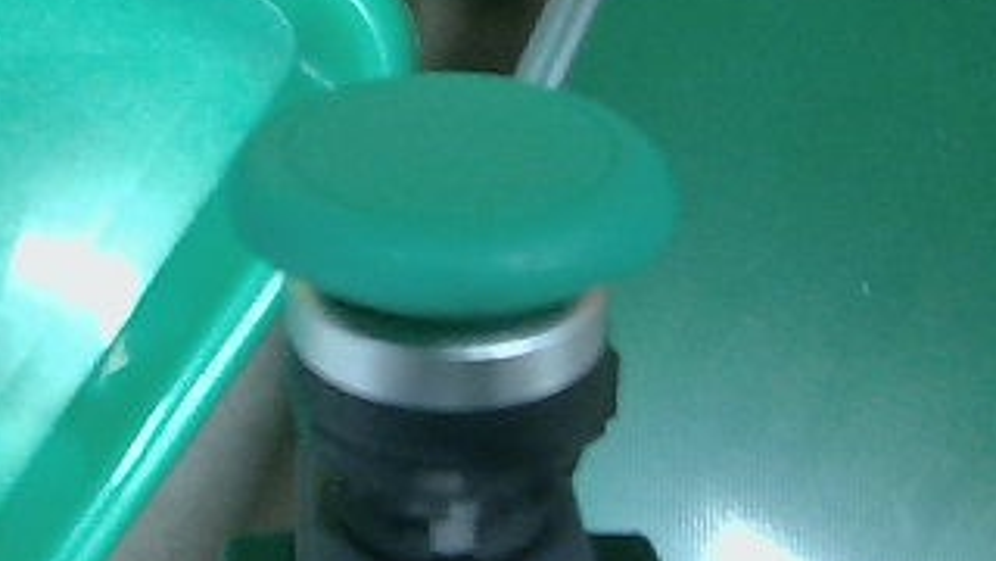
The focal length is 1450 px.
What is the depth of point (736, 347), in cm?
23.5
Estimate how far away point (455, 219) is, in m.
0.12
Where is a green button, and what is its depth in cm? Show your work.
Location: (437, 194)
Edge pixels: (231, 196), (673, 196)
Apparent span = 673 − 231 = 442 px
True span ≈ 4.1 cm
Distance = focal length × true span ÷ apparent span = 1450 × 4.1 ÷ 442 = 13.5 cm
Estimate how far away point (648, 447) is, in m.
0.24
